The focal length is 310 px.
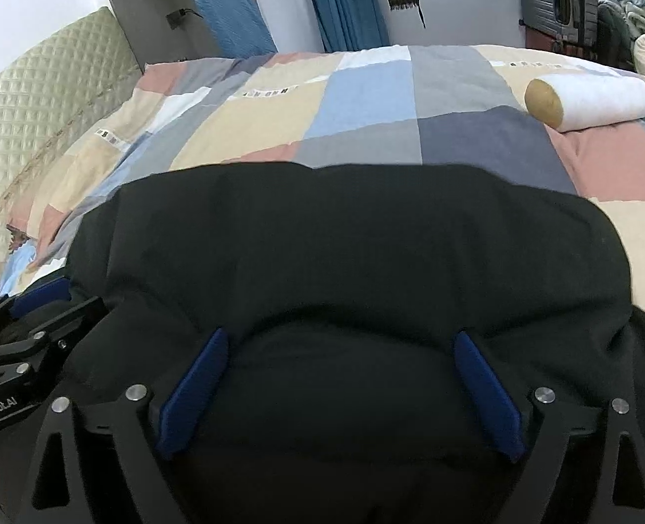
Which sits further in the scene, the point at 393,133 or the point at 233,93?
the point at 233,93

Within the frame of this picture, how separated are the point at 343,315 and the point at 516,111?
38.2cm

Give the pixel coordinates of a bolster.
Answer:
(597, 101)

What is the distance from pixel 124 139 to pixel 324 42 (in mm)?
1622

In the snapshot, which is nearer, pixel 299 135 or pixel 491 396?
pixel 491 396

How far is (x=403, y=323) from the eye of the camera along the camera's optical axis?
11.9 centimetres

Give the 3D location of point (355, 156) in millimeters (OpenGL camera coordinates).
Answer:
(39, 126, -347)

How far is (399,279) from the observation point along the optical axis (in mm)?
128

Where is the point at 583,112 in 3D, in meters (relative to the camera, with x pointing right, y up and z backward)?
(0.327, 0.184, -0.241)

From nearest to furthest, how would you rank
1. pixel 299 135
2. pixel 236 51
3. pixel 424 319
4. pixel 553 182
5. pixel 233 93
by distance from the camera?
pixel 424 319, pixel 553 182, pixel 299 135, pixel 233 93, pixel 236 51

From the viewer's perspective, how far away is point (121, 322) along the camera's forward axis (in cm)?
12.7

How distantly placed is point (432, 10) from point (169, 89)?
1760 mm

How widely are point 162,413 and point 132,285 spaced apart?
0.336ft

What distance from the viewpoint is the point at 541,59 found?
0.437 meters

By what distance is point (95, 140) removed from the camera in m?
0.565

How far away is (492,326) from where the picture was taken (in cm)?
11.6

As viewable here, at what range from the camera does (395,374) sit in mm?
104

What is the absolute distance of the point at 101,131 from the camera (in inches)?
22.95
